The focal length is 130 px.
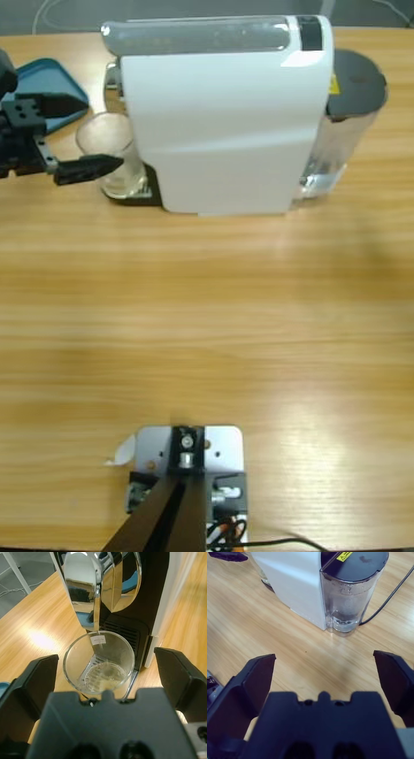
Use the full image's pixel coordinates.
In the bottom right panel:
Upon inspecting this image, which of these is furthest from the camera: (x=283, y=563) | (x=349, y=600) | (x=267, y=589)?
(x=267, y=589)

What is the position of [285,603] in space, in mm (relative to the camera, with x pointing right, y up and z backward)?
(-68, 146, -375)

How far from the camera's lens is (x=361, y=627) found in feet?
1.079

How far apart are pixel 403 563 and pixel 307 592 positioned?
0.355m

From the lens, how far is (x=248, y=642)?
1.215 feet

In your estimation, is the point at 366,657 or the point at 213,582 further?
the point at 213,582

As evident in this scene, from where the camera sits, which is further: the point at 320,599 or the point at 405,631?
the point at 405,631

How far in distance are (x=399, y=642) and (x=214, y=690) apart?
1.539 ft

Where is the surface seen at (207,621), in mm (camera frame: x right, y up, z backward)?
(-313, 102, -422)

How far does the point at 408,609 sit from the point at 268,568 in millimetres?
355

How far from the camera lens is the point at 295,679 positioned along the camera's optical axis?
0.313 metres

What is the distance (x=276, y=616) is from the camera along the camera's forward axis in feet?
1.260

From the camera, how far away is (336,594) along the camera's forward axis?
0.676ft

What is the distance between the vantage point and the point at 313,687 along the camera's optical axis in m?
0.298

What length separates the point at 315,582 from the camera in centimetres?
20.9

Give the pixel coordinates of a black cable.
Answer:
(399, 585)

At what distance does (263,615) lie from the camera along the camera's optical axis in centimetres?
39.3

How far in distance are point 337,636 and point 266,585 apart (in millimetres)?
269
